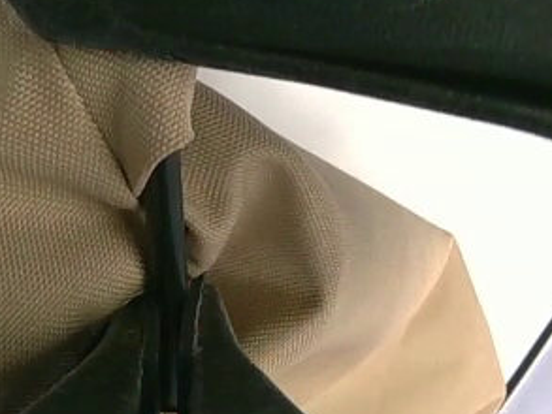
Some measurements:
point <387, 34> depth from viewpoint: 89 mm
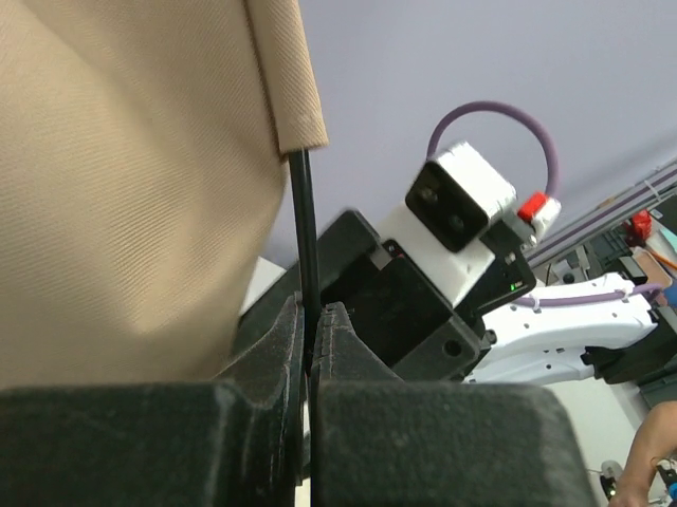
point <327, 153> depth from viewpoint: 592 mm
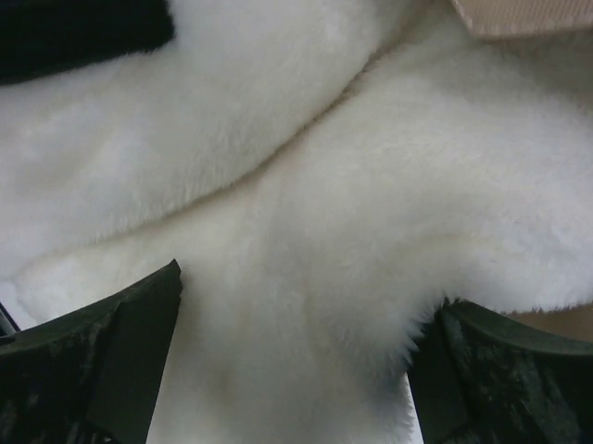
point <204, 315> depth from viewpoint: 141 mm
